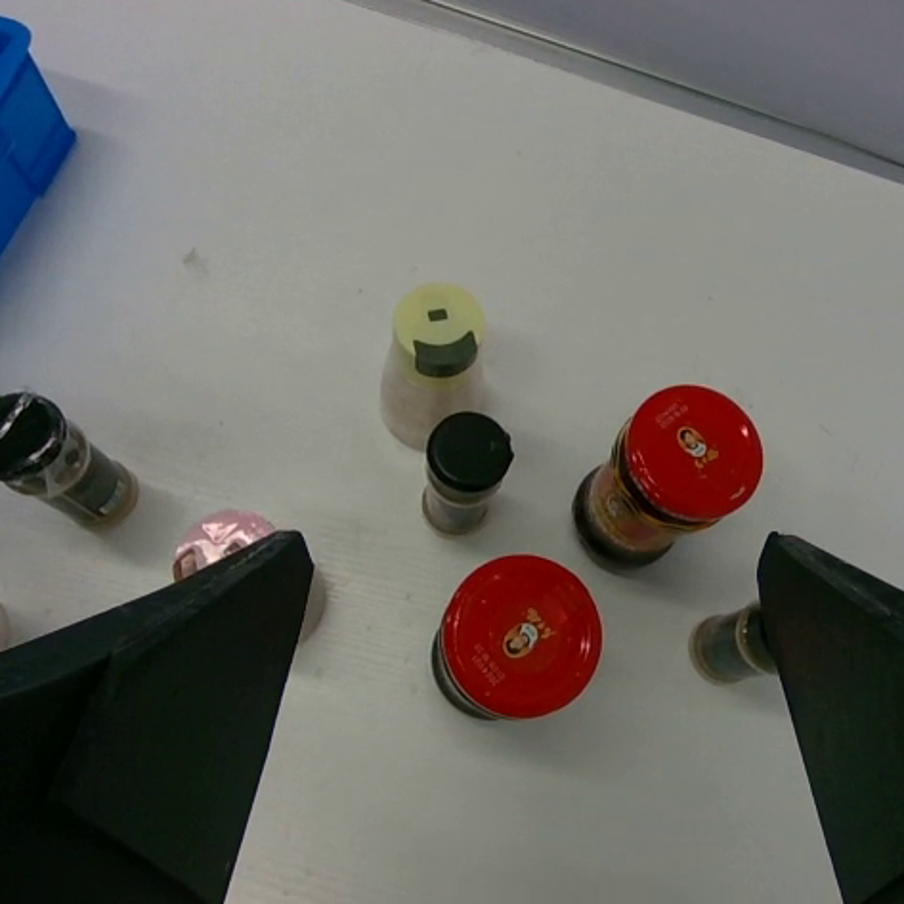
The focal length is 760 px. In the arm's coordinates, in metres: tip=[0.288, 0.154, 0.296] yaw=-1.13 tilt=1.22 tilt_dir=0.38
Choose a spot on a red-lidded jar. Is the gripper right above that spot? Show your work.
Red-lidded jar: pixel (520, 639)
Where the gripper would land: (465, 639)
Offset right in the picture ~ 0.022 m
Offset up in the picture ~ 0.000 m
Picture right, in the arm's axes = (cos(yaw), sin(yaw)) = (cos(-1.13), sin(-1.13)) = (0.427, -0.904)
Picture up, in the arm's axes = (-sin(yaw), cos(yaw)) = (0.904, 0.427)
Move = offset right * picture right + offset up * picture up = 0.022 * (0.427, -0.904) + 0.000 * (0.904, 0.427) = (0.009, -0.020) m
New position = tip + move = (0.288, 0.154) + (0.009, -0.020) = (0.297, 0.134) m
Distance to move = sqrt(0.009**2 + (-0.020)**2) = 0.022 m
Lined up (within 0.02 m)? 0.022 >= 0.02, so no
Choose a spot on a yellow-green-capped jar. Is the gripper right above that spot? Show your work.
Yellow-green-capped jar: pixel (436, 360)
Where the gripper would land: (465, 639)
Offset right in the picture ~ -0.017 m
Offset up in the picture ~ 0.136 m
Picture right, in the arm's axes = (cos(yaw), sin(yaw)) = (cos(-1.13), sin(-1.13)) = (0.427, -0.904)
Picture up, in the arm's axes = (-sin(yaw), cos(yaw)) = (0.904, 0.427)
Move = offset right * picture right + offset up * picture up = -0.017 * (0.427, -0.904) + 0.136 * (0.904, 0.427) = (0.116, 0.073) m
New position = tip + move = (0.288, 0.154) + (0.116, 0.073) = (0.404, 0.227) m
Distance to move = sqrt(0.116**2 + 0.073**2) = 0.137 m
Lined up (within 0.02 m)? 0.137 >= 0.02, so no
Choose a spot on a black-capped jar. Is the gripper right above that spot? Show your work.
Black-capped jar: pixel (469, 467)
Where the gripper would land: (465, 639)
Offset right in the picture ~ 0.001 m
Offset up in the picture ~ 0.082 m
Picture right, in the arm's axes = (cos(yaw), sin(yaw)) = (cos(-1.13), sin(-1.13)) = (0.427, -0.904)
Picture up, in the arm's axes = (-sin(yaw), cos(yaw)) = (0.904, 0.427)
Move = offset right * picture right + offset up * picture up = 0.001 * (0.427, -0.904) + 0.082 * (0.904, 0.427) = (0.075, 0.034) m
New position = tip + move = (0.288, 0.154) + (0.075, 0.034) = (0.363, 0.188) m
Distance to move = sqrt(0.075**2 + 0.034**2) = 0.082 m
Lined up (within 0.02 m)? 0.082 >= 0.02, so no
